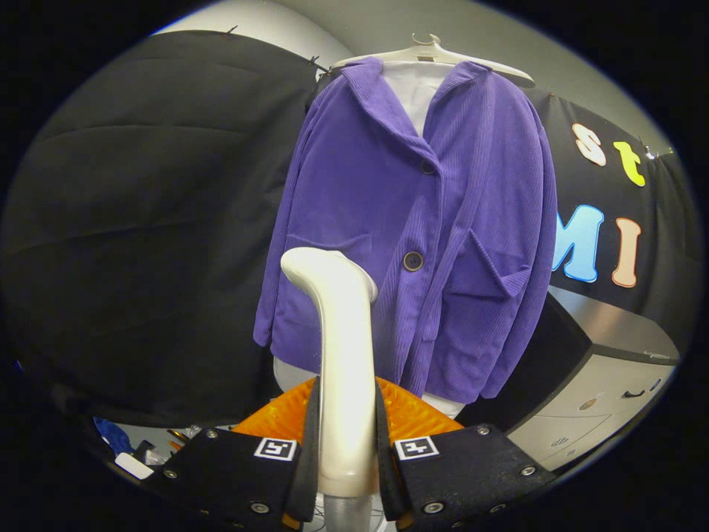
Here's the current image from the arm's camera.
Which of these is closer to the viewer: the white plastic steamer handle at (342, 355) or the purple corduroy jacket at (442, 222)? white plastic steamer handle
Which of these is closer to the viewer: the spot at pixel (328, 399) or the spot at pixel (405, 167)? spot at pixel (328, 399)
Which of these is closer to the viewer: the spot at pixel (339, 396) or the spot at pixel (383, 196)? spot at pixel (339, 396)
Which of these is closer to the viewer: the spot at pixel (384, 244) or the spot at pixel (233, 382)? spot at pixel (384, 244)
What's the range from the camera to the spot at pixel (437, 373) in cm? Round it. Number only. 26
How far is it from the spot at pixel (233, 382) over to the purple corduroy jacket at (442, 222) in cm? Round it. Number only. 111
